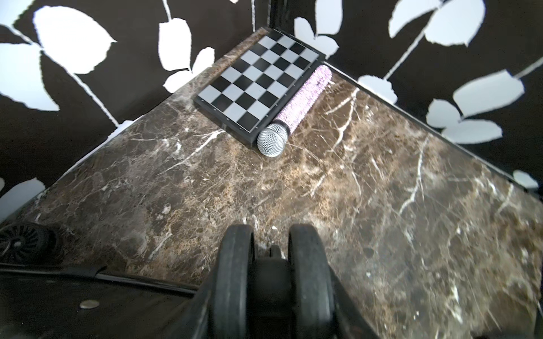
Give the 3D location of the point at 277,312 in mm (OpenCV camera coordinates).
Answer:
(3, 49, 67)

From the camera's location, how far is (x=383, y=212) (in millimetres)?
331

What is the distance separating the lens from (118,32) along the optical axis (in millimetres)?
283

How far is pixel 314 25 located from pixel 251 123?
31.1 centimetres

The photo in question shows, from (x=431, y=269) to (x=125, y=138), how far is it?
56.0cm

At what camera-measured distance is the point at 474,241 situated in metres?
0.322

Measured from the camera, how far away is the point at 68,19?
23.6 cm

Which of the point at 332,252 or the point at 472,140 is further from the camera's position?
the point at 472,140

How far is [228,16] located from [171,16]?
0.135 m

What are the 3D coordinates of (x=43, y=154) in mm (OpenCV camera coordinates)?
(-346, -16, 292)

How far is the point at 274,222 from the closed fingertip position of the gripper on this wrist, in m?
0.220

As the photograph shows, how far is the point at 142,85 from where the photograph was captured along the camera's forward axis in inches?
14.03

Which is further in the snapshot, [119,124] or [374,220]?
[119,124]

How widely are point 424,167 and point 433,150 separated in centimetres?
5.0

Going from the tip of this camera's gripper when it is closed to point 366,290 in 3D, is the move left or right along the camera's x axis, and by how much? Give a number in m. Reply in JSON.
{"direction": "right", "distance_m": 0.146}

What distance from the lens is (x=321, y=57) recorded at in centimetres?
43.0

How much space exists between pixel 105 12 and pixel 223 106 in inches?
7.62

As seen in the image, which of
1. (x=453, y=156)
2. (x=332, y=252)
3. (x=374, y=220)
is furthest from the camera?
(x=453, y=156)

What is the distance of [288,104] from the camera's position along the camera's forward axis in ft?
1.187

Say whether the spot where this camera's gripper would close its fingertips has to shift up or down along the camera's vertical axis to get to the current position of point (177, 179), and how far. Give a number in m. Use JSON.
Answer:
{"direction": "up", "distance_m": 0.028}

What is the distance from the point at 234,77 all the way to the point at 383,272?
41.7cm

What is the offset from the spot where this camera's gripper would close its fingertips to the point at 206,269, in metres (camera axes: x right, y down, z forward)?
(-0.089, 0.093, 0.182)

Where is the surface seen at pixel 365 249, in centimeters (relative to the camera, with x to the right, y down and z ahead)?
(15.7, 12.7, 30.5)

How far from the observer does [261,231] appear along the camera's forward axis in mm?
305

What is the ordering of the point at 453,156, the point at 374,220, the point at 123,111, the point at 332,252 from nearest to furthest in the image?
the point at 332,252 → the point at 374,220 → the point at 123,111 → the point at 453,156

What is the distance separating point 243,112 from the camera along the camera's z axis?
1.167ft

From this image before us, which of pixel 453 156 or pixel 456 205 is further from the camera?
pixel 453 156
